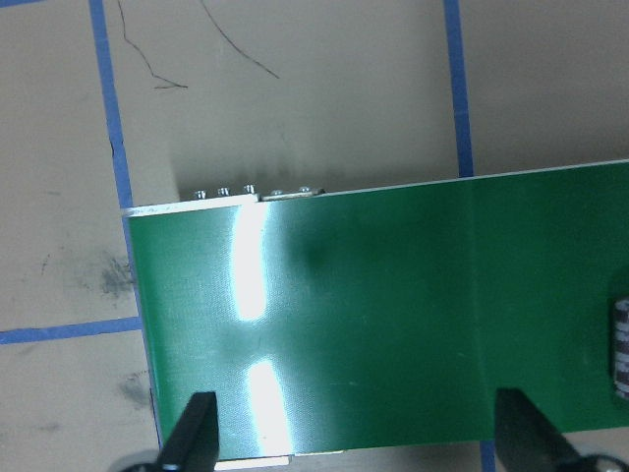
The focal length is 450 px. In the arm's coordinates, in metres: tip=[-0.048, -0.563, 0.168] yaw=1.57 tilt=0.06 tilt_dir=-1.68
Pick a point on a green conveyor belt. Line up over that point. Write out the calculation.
Green conveyor belt: pixel (361, 319)
Where the gripper would land: (350, 320)
Error right in the image ≈ 0.006 m
Error up in the image ≈ 0.001 m
Image right, in the arm's axes = (cos(yaw), sin(yaw)) = (cos(1.57), sin(1.57)) = (0.001, 1.000)
Image up, in the arm's axes = (-sin(yaw), cos(yaw)) = (-1.000, 0.001)
Move = error right * image right + error up * image up = 0.006 * (0.001, 1.000) + 0.001 * (-1.000, 0.001) = (-0.001, 0.006) m
Target = tip + move = (-0.048, -0.563) + (-0.001, 0.006) = (-0.049, -0.557) m
Distance to move = sqrt((-0.001)^2 + 0.006^2) = 0.006 m
Lined up to begin with (within 0.02 m)? 0.006 < 0.02, so yes
